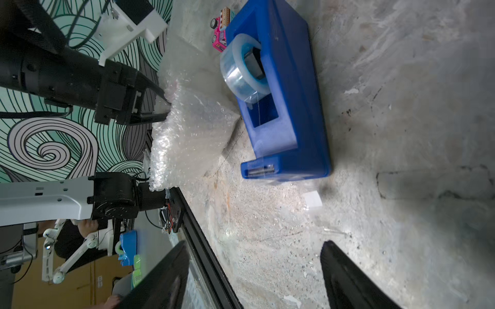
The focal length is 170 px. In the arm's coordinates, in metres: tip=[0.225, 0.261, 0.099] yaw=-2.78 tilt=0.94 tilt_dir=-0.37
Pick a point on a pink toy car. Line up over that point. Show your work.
Pink toy car: at (219, 24)
Spot straight below the gripper: (324, 220)
Offset right in the image ≈ -0.138 m
Offset up in the image ≈ 0.249 m
Image right, in the arm's axes = (cos(yaw), sin(yaw)) = (cos(-2.78), sin(-2.78)) = (-0.935, -0.354)
Image up, in the arm's axes = (-sin(yaw), cos(yaw)) = (0.354, -0.935)
Move = offset right × image right + offset up × image up = -0.138 × (-0.935, -0.354) + 0.249 × (0.354, -0.935) = (0.217, -0.184) m
New position = tip + move = (0.225, 0.261) + (0.217, -0.184) = (0.442, 0.077) m
Distance to move = √(0.217² + (-0.184)²) = 0.285 m
Lined up to begin with (within 0.02 m)? 0.285 ≥ 0.02, so no
